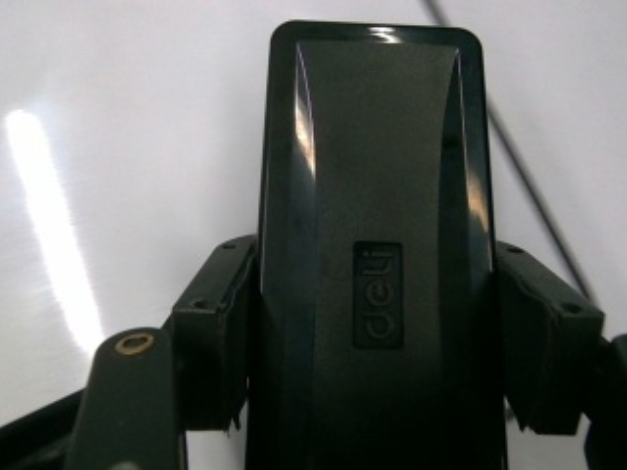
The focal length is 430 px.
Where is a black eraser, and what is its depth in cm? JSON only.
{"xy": [377, 245], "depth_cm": 7.5}
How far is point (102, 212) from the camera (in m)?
0.113
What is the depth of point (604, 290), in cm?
12.8
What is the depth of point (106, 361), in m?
0.057
